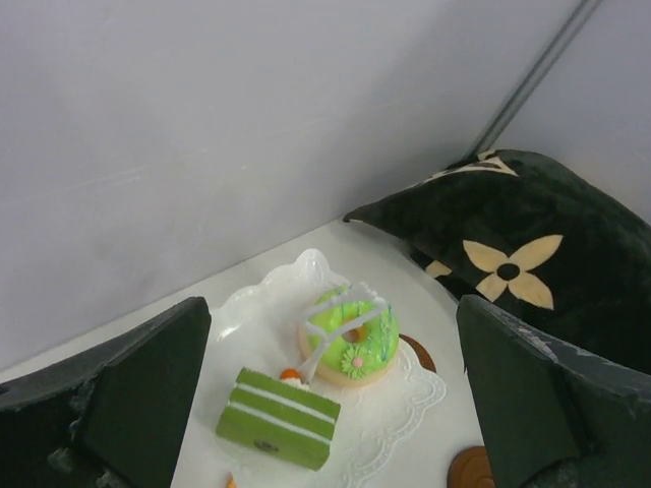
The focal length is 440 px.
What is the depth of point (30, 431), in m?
0.061
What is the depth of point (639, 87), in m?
0.683
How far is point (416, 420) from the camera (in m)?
0.294
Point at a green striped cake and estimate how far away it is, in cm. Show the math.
Location: (278, 419)
Edge pixels: (228, 400), (331, 439)
Size in the image = sqrt((331 - 228)**2 + (439 - 400)**2) = 110 px
Actual size ~ 6.3 cm
Distance = focal length * actual size / size in the image = 440 * 6.3 / 110 = 25.2 cm
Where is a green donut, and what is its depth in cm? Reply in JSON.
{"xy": [358, 358], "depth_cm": 28.4}
